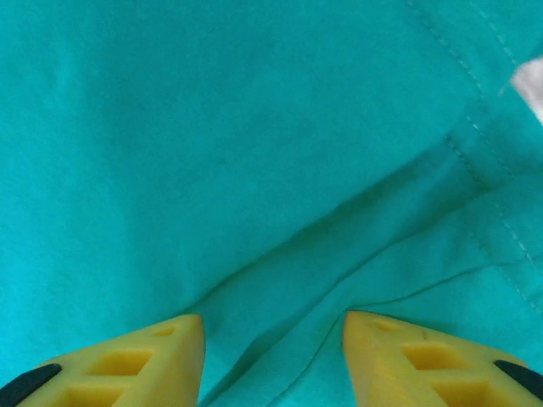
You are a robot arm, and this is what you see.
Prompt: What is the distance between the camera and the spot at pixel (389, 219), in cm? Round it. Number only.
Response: 9

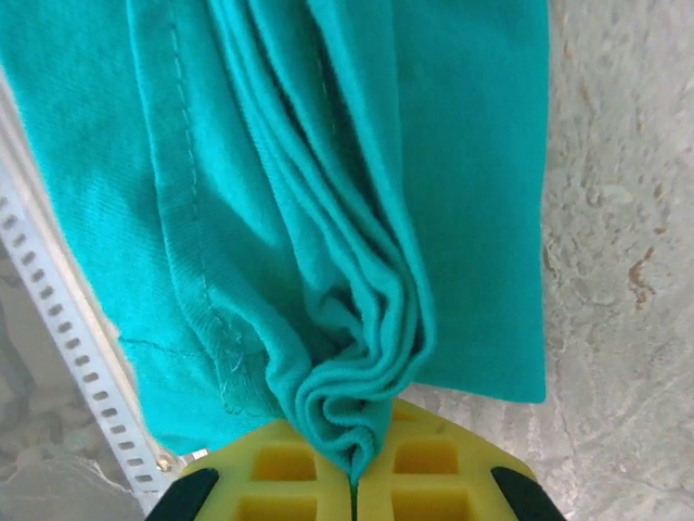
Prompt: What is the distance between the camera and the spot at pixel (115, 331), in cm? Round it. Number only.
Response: 22

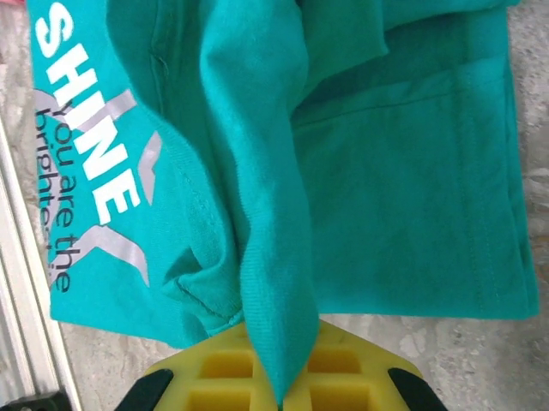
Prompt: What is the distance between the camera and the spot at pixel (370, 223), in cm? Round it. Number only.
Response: 17

